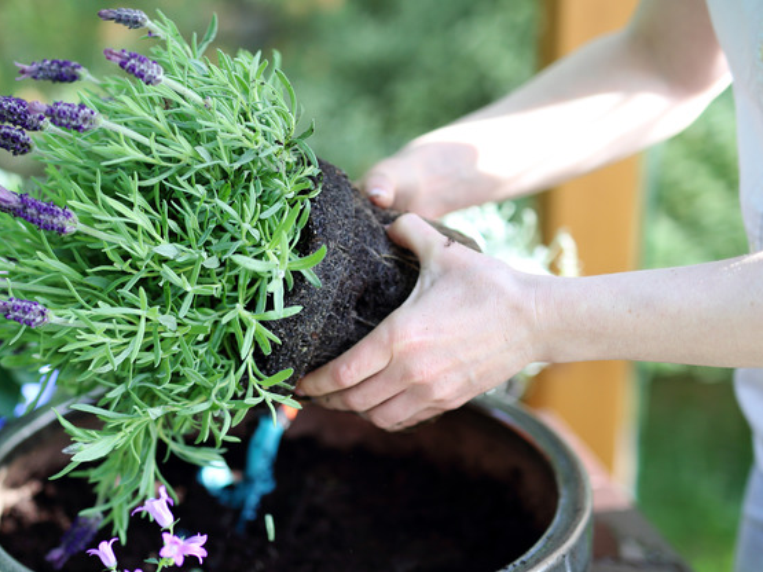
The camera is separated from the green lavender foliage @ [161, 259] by 24.7 inches.
